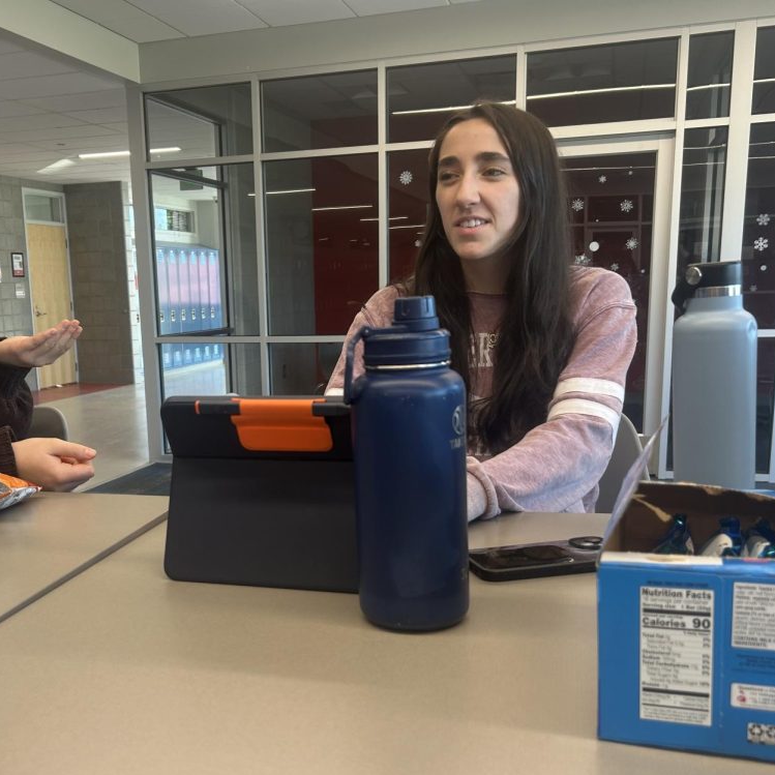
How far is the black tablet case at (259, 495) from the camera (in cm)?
85.6
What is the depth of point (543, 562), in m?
0.88
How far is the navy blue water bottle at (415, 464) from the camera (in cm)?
68.5
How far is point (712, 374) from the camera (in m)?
0.96
